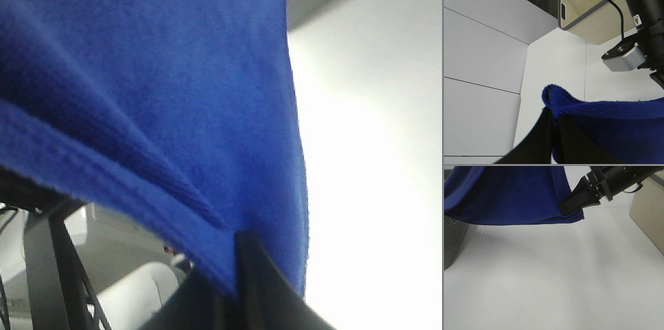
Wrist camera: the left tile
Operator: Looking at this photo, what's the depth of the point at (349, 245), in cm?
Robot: 41.5
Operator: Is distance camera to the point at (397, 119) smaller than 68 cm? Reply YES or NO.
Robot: YES
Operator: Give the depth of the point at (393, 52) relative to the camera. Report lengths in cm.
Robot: 47.4
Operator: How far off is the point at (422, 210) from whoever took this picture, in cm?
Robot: 38.5
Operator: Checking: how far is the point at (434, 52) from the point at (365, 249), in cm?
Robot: 19.0
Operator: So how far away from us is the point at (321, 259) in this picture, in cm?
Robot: 42.6
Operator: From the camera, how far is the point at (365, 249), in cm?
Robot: 40.3
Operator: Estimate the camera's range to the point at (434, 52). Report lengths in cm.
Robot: 44.0
